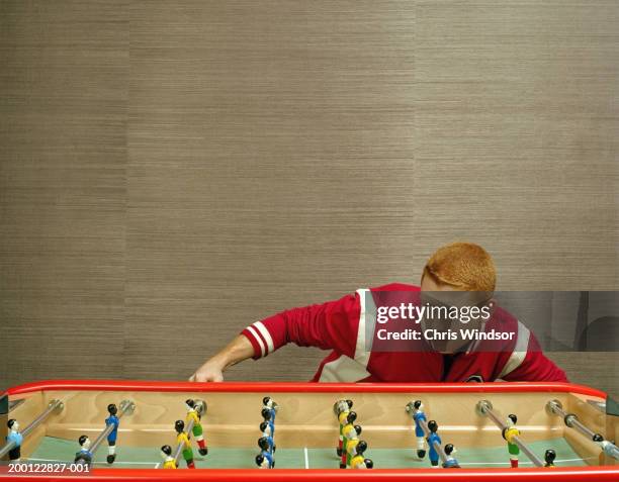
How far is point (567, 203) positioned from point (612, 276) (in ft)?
1.31

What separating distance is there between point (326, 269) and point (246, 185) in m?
0.53

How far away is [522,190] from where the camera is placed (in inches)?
113

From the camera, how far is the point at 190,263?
289cm

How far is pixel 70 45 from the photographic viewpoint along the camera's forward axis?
113 inches

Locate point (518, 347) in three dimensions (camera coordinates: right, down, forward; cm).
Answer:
(64, 33, 194)

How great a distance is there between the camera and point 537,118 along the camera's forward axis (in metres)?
2.88

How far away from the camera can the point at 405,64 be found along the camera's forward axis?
2.89 metres

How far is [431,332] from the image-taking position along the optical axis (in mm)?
1962

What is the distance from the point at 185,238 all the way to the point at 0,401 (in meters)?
1.65

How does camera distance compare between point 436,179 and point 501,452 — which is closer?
point 501,452

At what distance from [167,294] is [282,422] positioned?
153 centimetres

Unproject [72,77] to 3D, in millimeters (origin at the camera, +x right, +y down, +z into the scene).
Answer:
(-1086, -750, 2885)

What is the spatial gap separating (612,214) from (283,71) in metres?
1.64

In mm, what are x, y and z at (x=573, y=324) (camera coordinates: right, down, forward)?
(1250, 397, 2979)

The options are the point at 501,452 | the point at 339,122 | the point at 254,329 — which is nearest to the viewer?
the point at 501,452

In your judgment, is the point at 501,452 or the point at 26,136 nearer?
the point at 501,452

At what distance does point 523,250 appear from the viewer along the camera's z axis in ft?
9.49

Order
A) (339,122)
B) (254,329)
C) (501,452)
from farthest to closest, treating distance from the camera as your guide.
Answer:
(339,122)
(254,329)
(501,452)

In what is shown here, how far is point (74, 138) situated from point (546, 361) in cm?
220

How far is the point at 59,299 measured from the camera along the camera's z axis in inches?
114

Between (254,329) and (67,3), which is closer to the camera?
(254,329)

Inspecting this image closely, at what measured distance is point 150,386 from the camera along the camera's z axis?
1.52 metres
